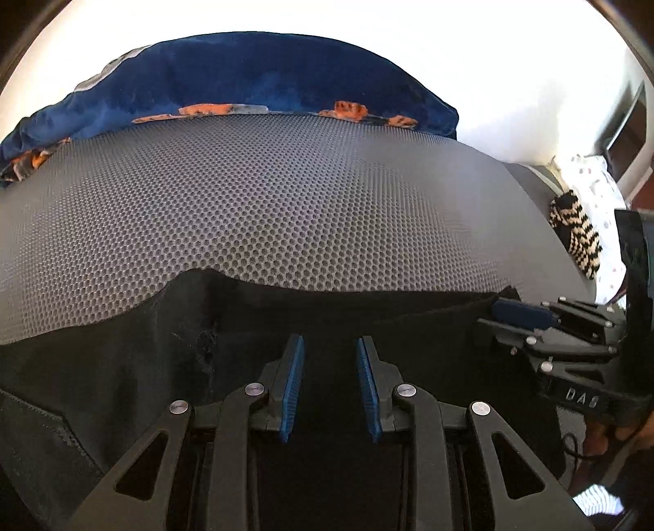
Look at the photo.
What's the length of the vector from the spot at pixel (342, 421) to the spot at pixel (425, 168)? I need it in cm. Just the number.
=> 30.3
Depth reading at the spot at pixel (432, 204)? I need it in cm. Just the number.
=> 24.7
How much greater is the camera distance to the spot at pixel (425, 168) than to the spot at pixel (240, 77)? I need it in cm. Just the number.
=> 8.5
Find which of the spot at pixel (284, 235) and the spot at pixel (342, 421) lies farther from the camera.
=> spot at pixel (284, 235)
